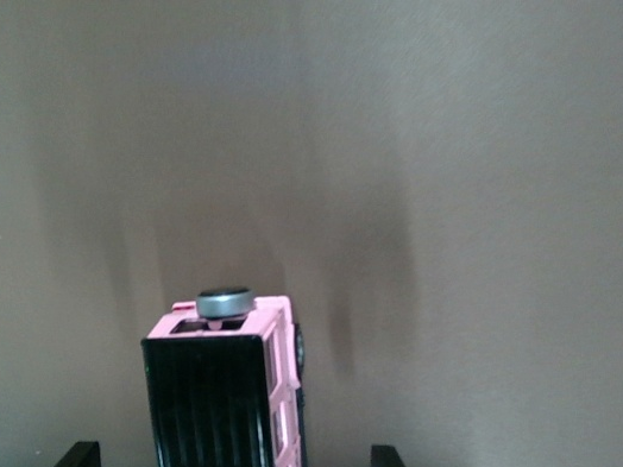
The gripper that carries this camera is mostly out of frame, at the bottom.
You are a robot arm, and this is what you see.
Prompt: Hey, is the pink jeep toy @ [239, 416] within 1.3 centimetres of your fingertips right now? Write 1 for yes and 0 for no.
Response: 0

